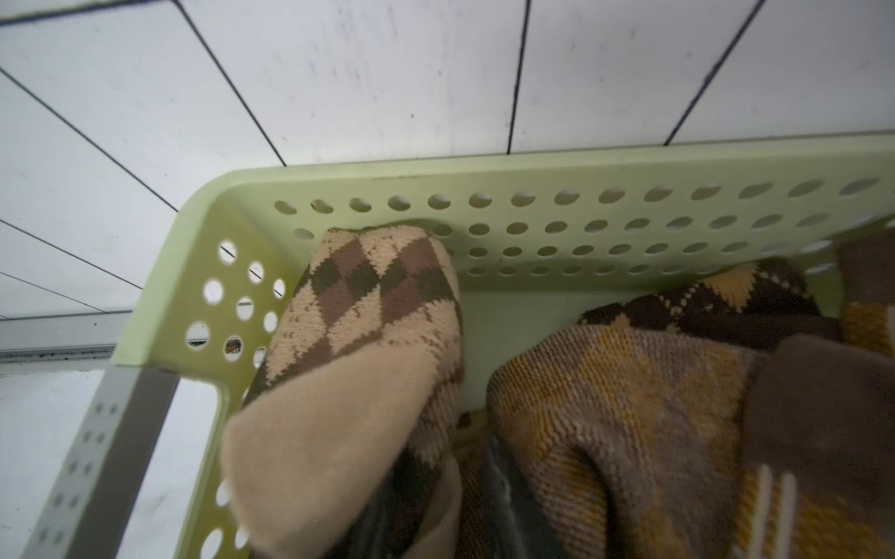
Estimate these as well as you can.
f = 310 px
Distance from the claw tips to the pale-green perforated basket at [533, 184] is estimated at 8.7 cm.
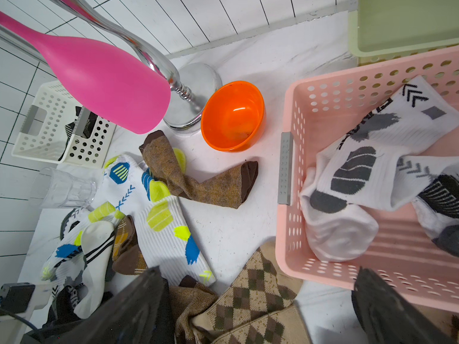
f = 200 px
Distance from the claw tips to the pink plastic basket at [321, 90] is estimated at 22.7 cm.
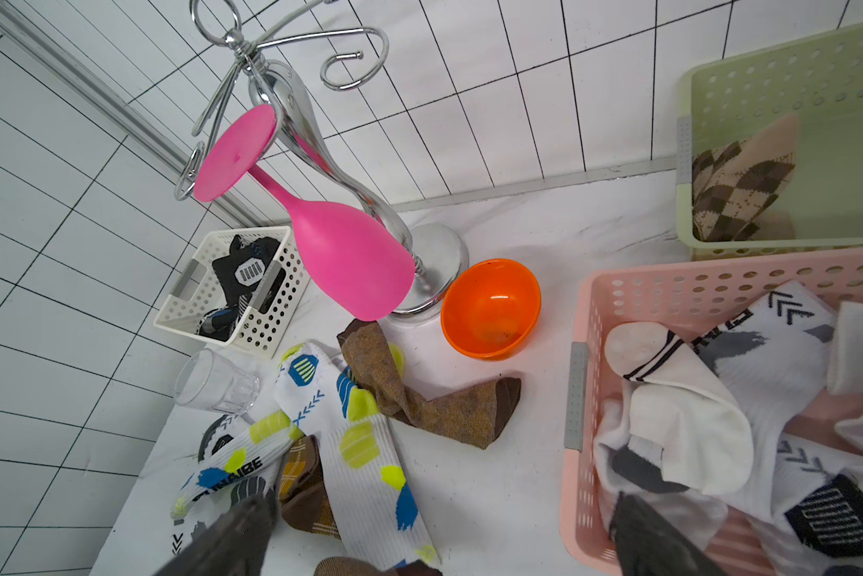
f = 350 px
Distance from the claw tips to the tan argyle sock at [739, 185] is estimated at 34.5 cm.
